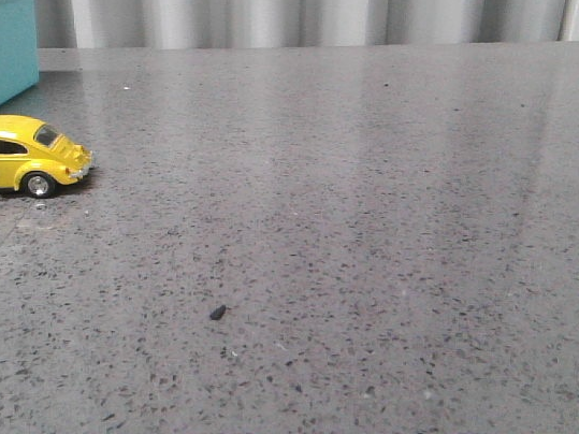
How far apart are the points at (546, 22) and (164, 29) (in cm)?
51.1
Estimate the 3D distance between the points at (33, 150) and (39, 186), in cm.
2.1
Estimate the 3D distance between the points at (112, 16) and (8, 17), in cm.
27.1
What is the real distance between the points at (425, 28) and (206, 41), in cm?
31.0
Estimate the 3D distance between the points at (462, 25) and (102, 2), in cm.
48.8
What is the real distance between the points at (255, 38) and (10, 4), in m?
0.338
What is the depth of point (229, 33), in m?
0.797
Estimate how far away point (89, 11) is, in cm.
71.2
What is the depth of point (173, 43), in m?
0.720
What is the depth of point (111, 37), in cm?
73.8
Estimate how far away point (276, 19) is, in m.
0.710
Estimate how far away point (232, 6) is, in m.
0.783
